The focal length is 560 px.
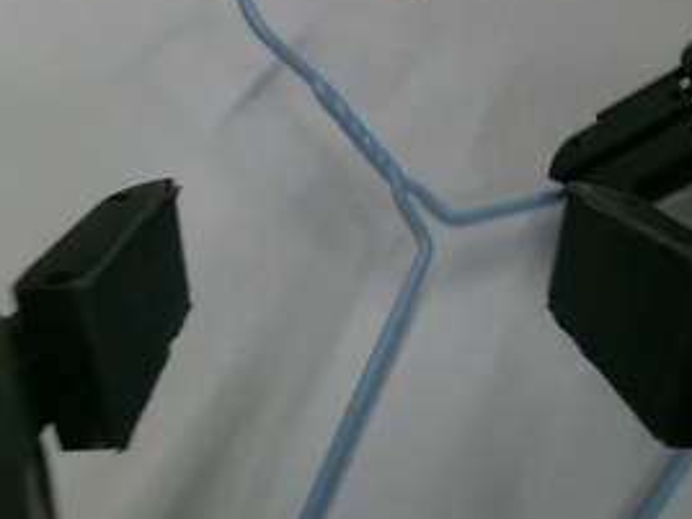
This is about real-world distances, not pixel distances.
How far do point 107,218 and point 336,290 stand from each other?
0.09 metres

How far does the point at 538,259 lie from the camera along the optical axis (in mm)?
189

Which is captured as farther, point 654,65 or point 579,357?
point 654,65

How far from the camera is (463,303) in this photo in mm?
177

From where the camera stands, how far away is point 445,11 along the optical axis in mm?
227

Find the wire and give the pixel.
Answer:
[398,311]

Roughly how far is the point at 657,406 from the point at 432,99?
0.15 metres

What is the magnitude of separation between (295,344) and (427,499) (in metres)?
0.06

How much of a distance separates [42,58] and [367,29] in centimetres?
11.5

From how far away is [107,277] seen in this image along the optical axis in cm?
7.8

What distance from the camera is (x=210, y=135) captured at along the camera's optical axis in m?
0.18

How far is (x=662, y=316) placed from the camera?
8.1cm

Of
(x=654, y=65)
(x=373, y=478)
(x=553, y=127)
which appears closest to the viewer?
(x=373, y=478)

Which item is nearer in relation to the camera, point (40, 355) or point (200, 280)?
point (40, 355)

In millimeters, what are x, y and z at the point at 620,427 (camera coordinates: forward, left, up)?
(171, -84, -51)

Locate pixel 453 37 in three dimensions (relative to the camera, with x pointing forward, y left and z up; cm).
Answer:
(22.2, -4.2, 8.8)

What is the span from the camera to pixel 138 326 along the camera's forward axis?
87 millimetres

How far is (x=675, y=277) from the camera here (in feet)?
0.26
